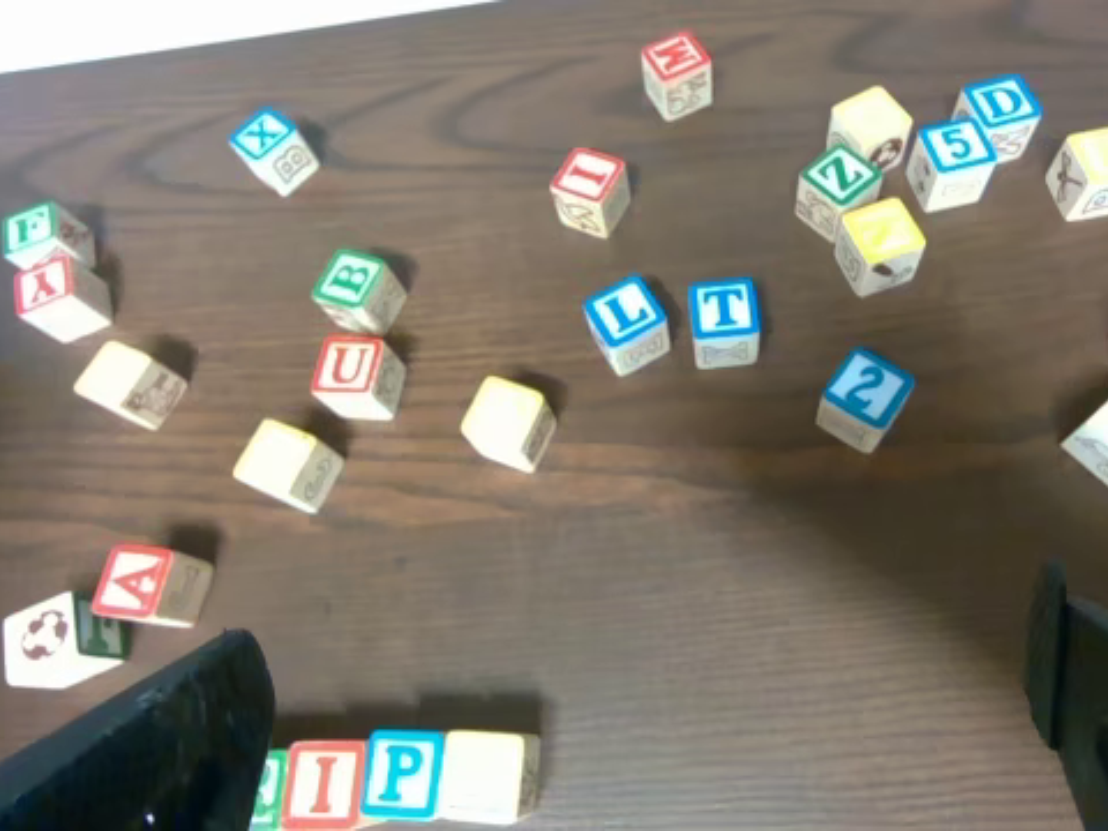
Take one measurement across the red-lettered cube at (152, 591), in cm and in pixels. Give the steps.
True size ≈ 3.1 cm
Edge pixels: (148, 621), (159, 548)
Size in pixels = sqrt((159 - 148)^2 + (621 - 548)^2) = 74 px
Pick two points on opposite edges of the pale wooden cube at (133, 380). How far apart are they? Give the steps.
True size ≈ 3.2 cm
Edge pixels: (116, 414), (147, 354)
Size in pixels = sqrt((147 - 116)^2 + (414 - 354)^2) = 68 px
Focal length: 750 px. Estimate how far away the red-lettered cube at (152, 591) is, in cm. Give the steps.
Distance = focal length * true size / size in pixels = 750 * 3.1 / 74 = 31.4 cm
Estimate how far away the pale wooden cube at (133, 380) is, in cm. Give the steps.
Distance = focal length * true size / size in pixels = 750 * 3.2 / 68 = 35.3 cm
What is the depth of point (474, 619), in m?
0.331
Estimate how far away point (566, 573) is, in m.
0.334
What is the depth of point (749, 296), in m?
0.344
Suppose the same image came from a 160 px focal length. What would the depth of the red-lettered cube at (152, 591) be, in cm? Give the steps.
Distance = focal length * true size / size in pixels = 160 * 3.1 / 74 = 6.7 cm
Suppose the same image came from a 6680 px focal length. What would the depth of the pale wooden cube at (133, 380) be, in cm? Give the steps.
Distance = focal length * true size / size in pixels = 6680 * 3.2 / 68 = 314.4 cm
